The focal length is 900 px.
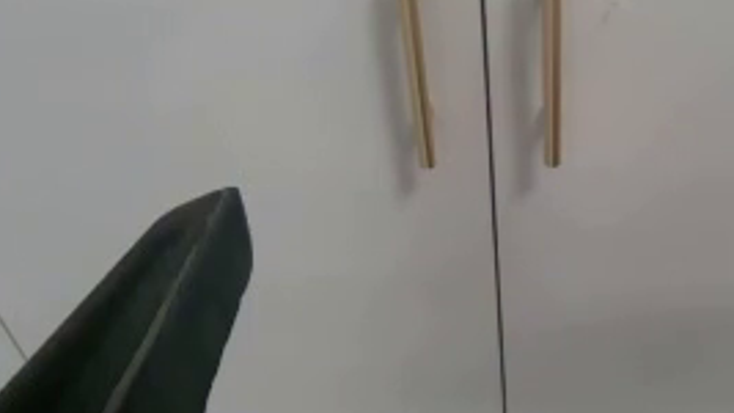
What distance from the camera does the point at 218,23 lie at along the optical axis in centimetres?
57.4

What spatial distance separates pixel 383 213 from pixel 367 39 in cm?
14.7

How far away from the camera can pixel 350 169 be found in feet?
2.109

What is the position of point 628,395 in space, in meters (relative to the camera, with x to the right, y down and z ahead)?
(0.242, 0.174, 0.796)

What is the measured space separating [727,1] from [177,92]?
1.156 feet

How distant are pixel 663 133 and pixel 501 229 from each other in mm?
143

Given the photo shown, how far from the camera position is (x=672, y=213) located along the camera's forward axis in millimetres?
640

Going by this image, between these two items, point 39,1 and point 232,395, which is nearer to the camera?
point 39,1

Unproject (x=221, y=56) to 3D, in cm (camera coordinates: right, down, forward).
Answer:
(-8.7, -9.3, 59.1)

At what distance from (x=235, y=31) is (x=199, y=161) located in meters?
0.112

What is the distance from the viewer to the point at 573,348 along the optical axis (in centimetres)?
75.9

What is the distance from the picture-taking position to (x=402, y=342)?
0.771 metres

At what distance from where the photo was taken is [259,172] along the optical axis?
25.69 inches

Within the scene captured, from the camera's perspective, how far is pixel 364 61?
1.903 ft

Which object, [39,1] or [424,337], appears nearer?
[39,1]

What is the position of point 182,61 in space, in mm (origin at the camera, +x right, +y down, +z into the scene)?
(-111, -90, 596)

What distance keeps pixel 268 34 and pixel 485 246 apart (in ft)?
0.753

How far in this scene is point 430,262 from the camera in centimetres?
70.1

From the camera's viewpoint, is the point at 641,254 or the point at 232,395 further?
the point at 232,395

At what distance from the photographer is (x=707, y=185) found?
0.618 m

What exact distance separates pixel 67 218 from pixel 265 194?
5.94 inches
